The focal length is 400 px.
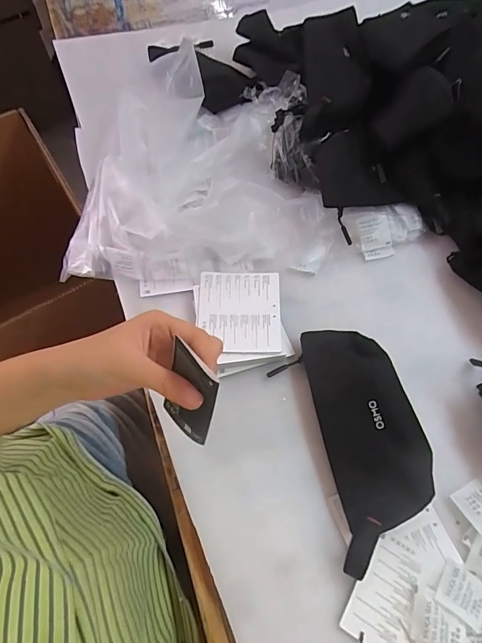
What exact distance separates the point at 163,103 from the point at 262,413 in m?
0.44

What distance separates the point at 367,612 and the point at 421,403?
0.643ft

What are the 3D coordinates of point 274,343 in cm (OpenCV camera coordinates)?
(3.5, 2.4, 42.5)

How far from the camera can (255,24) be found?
0.62 m

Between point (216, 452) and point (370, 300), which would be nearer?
point (216, 452)

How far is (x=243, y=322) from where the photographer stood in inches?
17.36

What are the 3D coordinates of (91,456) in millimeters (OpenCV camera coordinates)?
(-159, 144, 431)

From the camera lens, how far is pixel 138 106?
54.4 centimetres

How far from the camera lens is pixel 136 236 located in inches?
17.83

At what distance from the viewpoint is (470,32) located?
47.9 centimetres

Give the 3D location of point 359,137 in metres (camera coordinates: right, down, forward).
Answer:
(0.146, -0.228, 0.499)

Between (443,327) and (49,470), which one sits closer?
(49,470)

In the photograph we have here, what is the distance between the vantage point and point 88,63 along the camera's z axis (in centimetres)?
74.9

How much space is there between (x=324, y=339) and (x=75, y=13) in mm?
783

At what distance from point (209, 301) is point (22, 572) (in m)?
0.29

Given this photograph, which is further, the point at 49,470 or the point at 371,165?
the point at 371,165

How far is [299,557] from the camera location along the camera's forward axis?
35.9 centimetres

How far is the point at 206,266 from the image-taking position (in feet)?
1.58

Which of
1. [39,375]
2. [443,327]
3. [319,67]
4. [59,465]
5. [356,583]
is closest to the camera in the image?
[39,375]

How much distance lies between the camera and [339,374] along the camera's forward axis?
402 millimetres

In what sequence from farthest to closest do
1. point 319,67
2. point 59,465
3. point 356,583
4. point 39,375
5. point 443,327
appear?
point 319,67 > point 443,327 > point 59,465 > point 356,583 > point 39,375

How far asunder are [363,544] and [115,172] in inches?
18.29

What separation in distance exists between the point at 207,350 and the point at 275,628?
24.3 centimetres
